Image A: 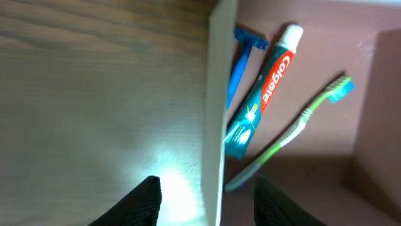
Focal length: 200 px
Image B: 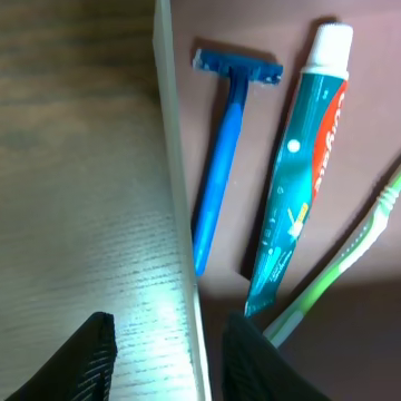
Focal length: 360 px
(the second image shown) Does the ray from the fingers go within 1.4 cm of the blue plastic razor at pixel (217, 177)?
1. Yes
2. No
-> 2.
